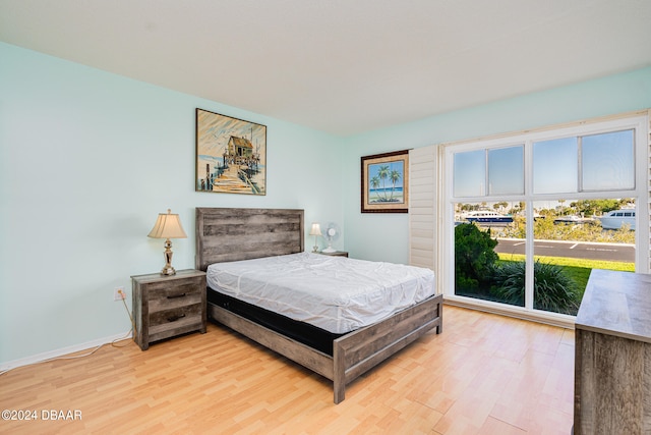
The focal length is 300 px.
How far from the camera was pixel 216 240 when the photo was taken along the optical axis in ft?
11.6

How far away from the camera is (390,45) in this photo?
2.42 meters

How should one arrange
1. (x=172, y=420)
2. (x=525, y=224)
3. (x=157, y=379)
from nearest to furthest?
(x=172, y=420) < (x=157, y=379) < (x=525, y=224)

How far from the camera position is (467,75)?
2955mm

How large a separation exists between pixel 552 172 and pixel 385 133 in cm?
228

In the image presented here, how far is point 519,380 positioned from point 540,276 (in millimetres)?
1788

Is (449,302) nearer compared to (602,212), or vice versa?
(602,212)

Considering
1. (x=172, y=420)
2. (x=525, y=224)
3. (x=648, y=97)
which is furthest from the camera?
(x=525, y=224)

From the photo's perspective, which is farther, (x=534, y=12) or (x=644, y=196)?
(x=644, y=196)

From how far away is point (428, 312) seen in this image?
2879mm

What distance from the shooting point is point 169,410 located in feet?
6.11

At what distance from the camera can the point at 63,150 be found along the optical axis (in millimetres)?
2641

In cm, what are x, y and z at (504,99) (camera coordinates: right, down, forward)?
(212, -140, 357)

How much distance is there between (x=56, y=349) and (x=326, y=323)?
7.89 feet

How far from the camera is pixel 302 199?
470cm

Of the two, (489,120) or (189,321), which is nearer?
(189,321)

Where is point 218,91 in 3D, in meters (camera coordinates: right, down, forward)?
(-1.19, -1.39, 3.32)

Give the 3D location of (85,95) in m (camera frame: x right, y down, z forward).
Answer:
(-2.19, -1.12, 2.75)

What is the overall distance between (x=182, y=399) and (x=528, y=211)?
153 inches

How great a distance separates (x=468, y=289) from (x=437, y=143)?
204 centimetres

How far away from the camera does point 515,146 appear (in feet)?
12.0

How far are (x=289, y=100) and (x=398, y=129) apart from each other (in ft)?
6.06

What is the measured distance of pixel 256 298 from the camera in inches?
104
